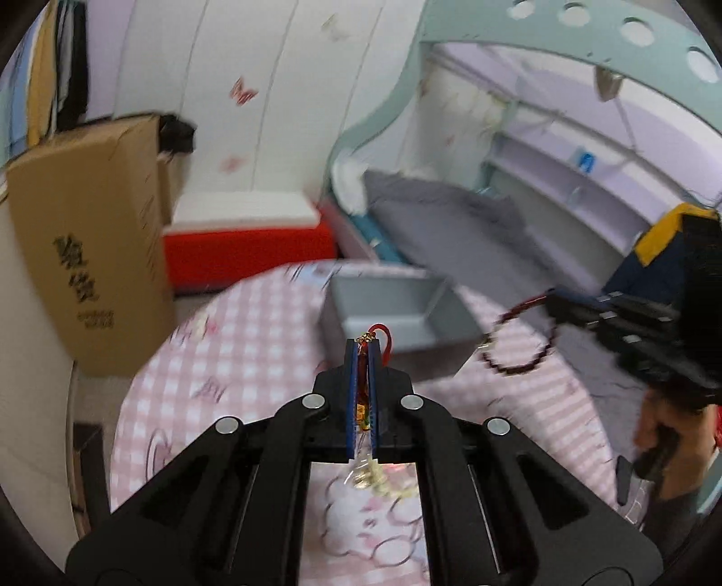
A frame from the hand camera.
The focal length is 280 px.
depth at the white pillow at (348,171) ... 129 cm
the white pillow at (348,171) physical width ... 15 cm
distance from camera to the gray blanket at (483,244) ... 111 cm
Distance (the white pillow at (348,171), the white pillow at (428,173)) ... 59 cm
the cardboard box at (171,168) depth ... 77 cm
